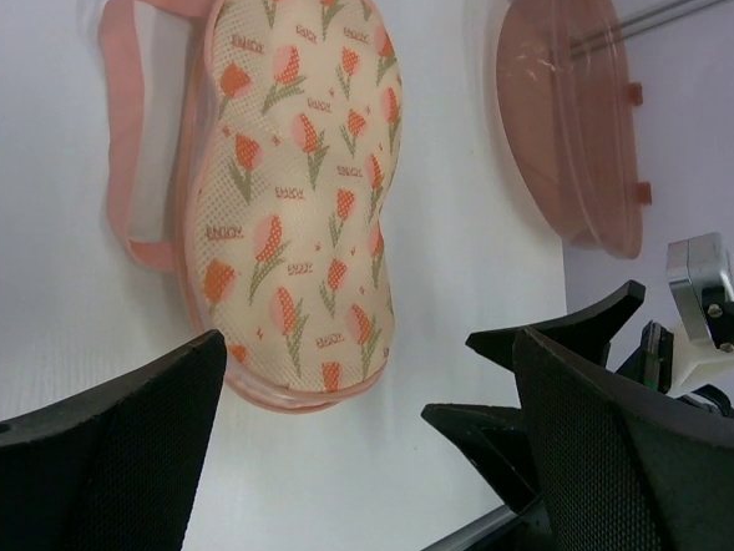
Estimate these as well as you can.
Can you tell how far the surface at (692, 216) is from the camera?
0.743 m.
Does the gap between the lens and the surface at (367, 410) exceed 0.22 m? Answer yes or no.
Yes.
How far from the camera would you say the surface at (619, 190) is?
0.782 m.
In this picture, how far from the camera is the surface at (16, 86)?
0.242 m.
